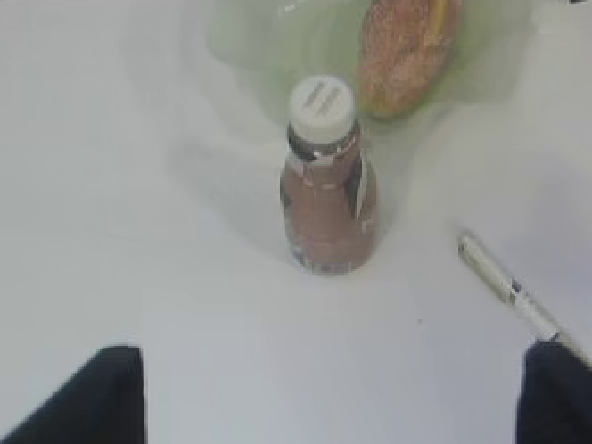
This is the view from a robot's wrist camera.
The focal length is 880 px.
[INFO] axial distance tip to the bottle (centimeters): 32.4
